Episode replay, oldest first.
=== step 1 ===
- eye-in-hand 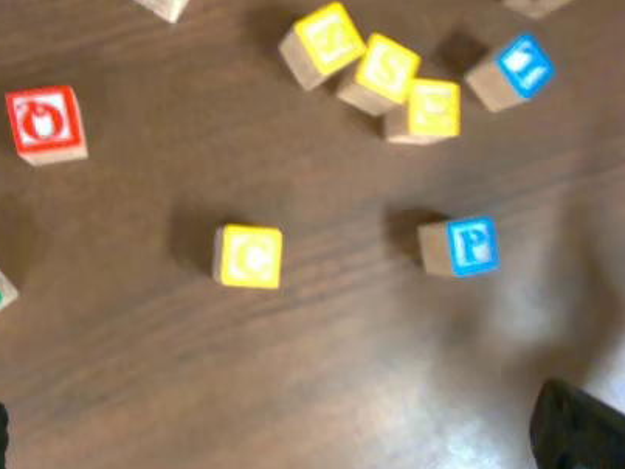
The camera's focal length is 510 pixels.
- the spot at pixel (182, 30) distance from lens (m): 0.28
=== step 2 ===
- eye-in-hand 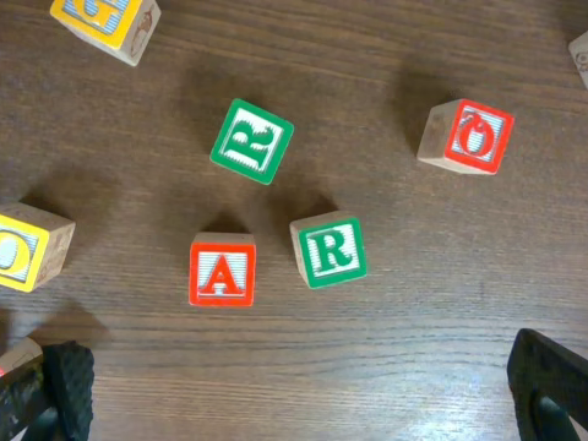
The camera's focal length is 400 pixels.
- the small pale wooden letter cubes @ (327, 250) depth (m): 0.19
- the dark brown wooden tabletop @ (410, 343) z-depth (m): 0.24
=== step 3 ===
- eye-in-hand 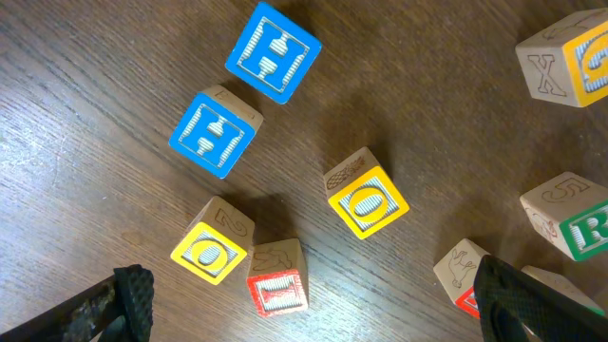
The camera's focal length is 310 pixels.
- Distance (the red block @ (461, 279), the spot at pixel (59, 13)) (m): 0.25
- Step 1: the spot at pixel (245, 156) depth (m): 0.29
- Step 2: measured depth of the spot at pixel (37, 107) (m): 0.19
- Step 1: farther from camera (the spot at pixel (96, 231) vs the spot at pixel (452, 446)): spot at pixel (452, 446)
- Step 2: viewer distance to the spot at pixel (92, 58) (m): 0.19
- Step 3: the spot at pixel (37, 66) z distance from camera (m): 0.16
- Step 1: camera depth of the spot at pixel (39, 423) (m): 0.25
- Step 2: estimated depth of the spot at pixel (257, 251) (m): 0.22
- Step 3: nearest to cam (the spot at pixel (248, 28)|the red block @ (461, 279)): spot at pixel (248, 28)
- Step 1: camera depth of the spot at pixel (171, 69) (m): 0.28
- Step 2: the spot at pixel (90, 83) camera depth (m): 0.19
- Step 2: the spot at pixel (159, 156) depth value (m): 0.20
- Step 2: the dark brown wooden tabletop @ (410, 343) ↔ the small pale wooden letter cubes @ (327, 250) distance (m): 0.09
